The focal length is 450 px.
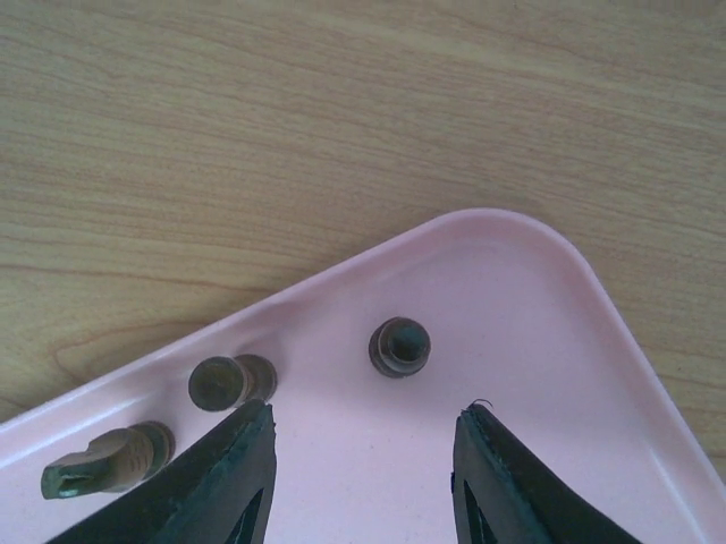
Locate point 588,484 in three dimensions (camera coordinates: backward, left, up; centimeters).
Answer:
(-12.8, -6.6, -6.2)

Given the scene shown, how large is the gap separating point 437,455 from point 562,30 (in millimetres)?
157

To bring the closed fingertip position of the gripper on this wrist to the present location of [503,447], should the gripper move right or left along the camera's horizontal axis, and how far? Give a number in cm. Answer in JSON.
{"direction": "right", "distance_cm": 2.2}

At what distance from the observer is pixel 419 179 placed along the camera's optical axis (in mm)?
153

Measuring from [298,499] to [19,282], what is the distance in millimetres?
119

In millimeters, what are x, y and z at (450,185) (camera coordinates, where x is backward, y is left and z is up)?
(-152, -30, 29)

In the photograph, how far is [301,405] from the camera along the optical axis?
13.6 centimetres

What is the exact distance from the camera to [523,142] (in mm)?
155

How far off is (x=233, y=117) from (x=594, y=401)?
0.505ft

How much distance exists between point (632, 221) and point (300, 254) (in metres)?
0.112

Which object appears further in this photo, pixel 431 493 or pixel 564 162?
pixel 564 162

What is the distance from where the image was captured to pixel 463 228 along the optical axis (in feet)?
0.456

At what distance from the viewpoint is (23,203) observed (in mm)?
157

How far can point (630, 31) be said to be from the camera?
0.163 metres

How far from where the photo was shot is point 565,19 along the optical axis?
0.540 feet

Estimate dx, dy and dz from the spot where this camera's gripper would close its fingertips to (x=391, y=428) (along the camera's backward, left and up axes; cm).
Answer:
(-3.8, -0.7, -1.4)

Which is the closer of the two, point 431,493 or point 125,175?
point 431,493

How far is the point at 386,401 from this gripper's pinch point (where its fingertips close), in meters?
0.041

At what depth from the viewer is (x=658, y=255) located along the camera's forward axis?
144 mm

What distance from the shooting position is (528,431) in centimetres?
13.2

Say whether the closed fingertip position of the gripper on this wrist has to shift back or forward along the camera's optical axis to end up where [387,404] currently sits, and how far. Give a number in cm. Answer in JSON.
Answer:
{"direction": "forward", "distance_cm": 4.0}

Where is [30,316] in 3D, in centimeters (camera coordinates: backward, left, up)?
(-14.7, 11.2, -1.5)

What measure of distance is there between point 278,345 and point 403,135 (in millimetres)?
84

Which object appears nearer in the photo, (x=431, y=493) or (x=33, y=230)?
(x=431, y=493)

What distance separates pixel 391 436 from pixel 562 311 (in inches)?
2.58
